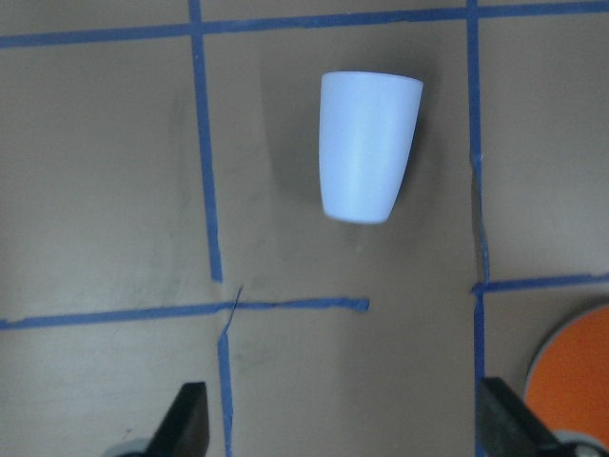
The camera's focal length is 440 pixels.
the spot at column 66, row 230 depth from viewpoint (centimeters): 38.5
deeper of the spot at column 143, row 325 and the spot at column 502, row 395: spot at column 143, row 325
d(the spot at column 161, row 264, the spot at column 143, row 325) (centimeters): 5.8
